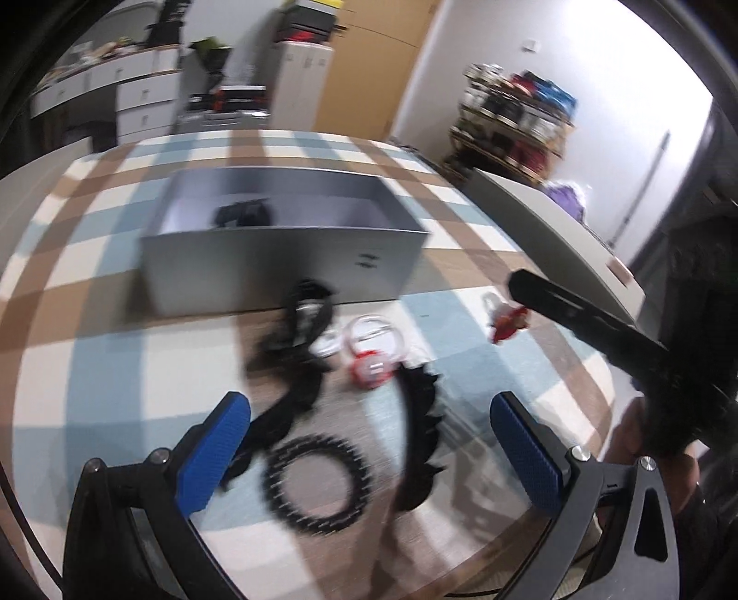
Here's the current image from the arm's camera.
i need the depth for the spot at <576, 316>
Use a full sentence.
The range from the camera to the spot at <576, 316> is 11.3cm.
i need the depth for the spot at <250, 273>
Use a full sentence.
The range from the camera to the spot at <250, 273> is 15.4cm.
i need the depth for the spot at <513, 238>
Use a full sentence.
The range from the camera to the spot at <513, 238> is 45.0cm.
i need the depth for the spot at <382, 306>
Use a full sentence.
The range from the camera to the spot at <382, 306> is 21.8cm.
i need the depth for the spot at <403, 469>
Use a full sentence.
The range from the camera to the spot at <403, 469> is 13.8cm.
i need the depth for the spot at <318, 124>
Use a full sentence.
The range from the camera to the spot at <318, 124> is 184.0cm.
